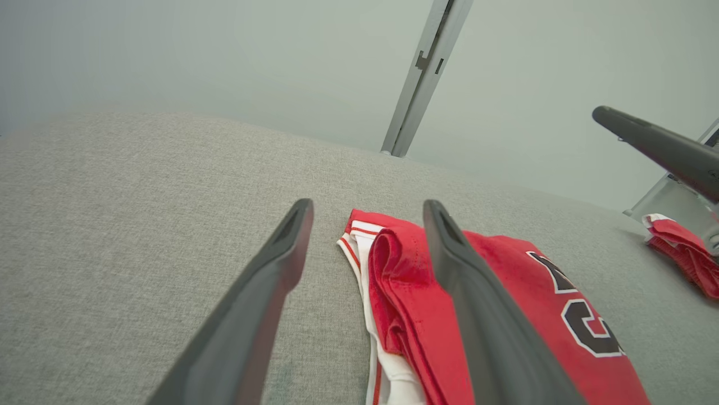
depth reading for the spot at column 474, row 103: 704 mm
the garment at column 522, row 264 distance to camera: 223 mm
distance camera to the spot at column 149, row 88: 598 mm
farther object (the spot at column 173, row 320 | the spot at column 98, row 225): The spot at column 98, row 225
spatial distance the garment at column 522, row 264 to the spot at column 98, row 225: 331 mm
